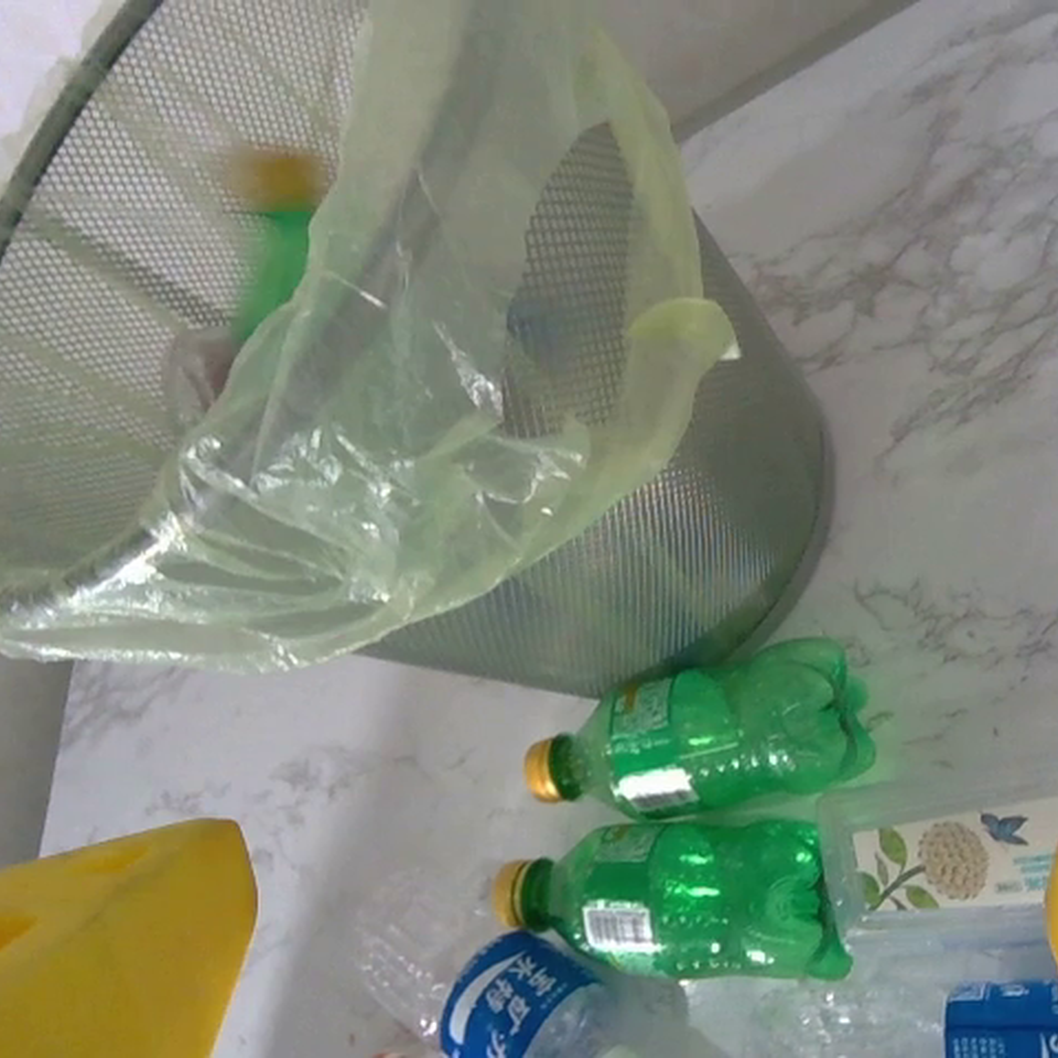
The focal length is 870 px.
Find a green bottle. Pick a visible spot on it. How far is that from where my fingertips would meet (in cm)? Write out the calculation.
Where the fingertips would meet: pixel (650, 870), depth ≈ 9.3 cm
Green bottle: pixel (653, 898), depth ≈ 33.6 cm
Ahead = object depth - fingertip depth = 33.6 - 9.3 = 24.3 cm
Right of the fingertips ≈ 0.3 cm
Down from the fingertips ≈ 10.5 cm
Distance = √(ahead² + right² + down²) = √(24.3² + 0.3² + 10.5²) = 26.5 cm
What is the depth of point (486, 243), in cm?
16.4
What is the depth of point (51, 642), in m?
0.212
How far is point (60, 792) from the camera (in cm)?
70.4
